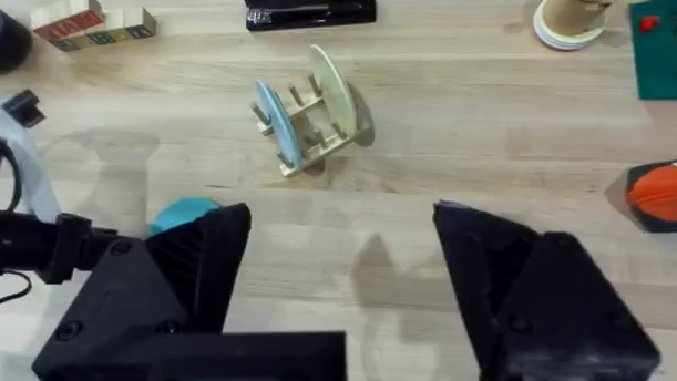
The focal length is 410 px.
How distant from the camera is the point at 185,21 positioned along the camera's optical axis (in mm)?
602

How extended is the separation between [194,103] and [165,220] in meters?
0.171

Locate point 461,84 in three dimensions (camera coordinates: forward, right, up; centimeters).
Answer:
(52.1, 15.9, 13.7)

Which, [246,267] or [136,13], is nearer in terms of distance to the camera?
[246,267]

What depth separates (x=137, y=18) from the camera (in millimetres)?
579

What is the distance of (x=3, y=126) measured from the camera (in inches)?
15.44

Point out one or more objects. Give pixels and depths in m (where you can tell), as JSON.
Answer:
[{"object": "rack", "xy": [307, 130], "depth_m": 0.533}, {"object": "turquoise plate", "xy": [184, 215]}]

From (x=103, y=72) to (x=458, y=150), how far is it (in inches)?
20.63

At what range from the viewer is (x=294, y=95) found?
0.501m

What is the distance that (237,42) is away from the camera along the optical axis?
0.581m

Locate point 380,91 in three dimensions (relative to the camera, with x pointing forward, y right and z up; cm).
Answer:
(53.4, 5.6, 13.1)

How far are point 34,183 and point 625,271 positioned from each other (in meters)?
0.623

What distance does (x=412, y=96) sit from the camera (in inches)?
20.70

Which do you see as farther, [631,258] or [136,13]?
[136,13]

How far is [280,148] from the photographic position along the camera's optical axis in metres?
0.487

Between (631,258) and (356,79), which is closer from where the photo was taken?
(631,258)

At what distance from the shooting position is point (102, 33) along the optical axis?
0.589 metres

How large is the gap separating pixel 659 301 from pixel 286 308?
0.411m
